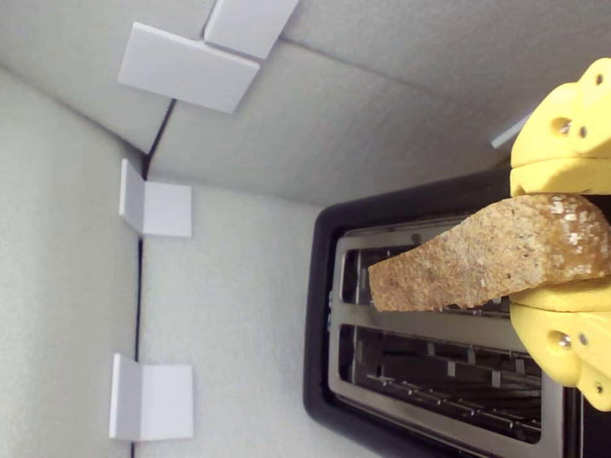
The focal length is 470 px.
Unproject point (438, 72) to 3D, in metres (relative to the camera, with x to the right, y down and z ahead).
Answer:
(0.111, -0.131, 0.417)

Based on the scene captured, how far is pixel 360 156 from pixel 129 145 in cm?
25.8

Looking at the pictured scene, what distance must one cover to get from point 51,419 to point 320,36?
1.166 ft

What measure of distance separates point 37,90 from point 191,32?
160 mm

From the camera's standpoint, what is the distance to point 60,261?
1.250ft

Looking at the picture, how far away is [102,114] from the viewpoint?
461 mm

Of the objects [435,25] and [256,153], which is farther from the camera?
[256,153]

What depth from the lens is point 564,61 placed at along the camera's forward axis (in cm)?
40.6

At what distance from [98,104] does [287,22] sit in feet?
0.681

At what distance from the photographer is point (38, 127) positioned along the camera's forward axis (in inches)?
15.91

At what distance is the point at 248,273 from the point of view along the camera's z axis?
551mm

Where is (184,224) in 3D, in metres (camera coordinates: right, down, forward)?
(-0.140, -0.006, 0.539)

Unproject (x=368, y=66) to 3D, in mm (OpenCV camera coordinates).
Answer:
(52, -136, 409)

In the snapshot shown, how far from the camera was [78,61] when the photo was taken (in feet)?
1.300

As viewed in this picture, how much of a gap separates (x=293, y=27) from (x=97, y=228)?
0.824ft

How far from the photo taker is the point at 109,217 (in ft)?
1.493

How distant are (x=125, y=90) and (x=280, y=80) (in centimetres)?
14.6

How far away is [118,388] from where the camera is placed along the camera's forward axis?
0.403 m

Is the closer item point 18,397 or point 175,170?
point 18,397

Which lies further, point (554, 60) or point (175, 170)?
point (175, 170)

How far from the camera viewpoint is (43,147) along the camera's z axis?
1.319 feet
